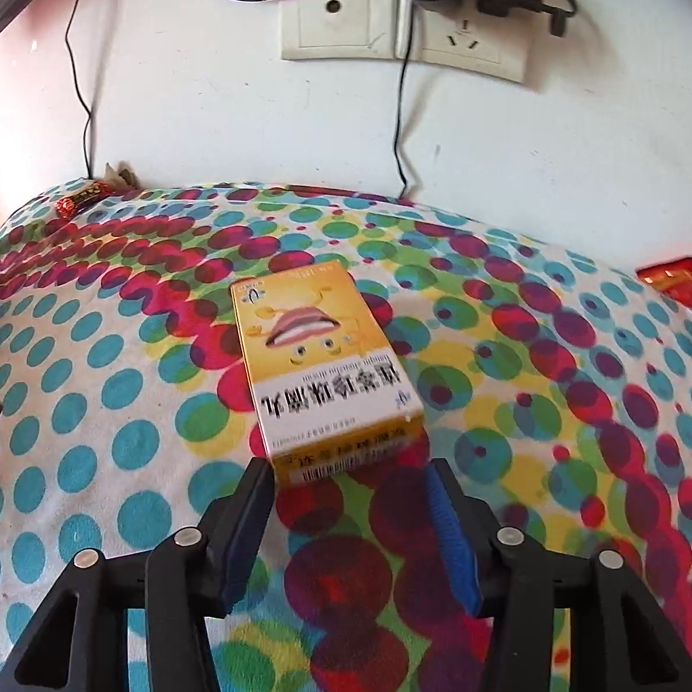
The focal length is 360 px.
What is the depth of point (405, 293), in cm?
18.9
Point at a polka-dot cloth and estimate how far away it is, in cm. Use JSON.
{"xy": [583, 447], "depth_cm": 13.1}
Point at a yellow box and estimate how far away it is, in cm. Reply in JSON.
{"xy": [321, 372], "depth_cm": 11.7}
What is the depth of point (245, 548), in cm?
8.0
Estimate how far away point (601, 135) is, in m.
0.155
